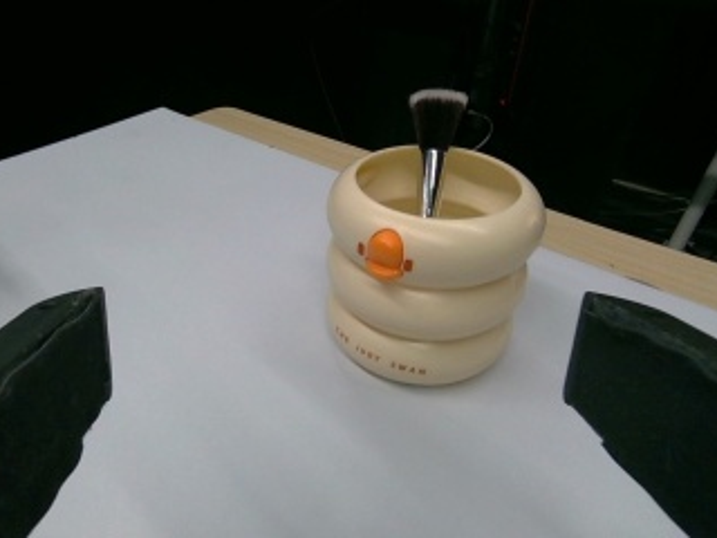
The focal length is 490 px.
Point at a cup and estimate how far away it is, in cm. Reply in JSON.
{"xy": [429, 274], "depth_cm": 20.7}
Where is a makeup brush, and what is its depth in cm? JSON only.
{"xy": [438, 106], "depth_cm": 24.7}
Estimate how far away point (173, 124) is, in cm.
58.2
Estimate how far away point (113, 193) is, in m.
0.447
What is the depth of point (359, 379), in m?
0.262
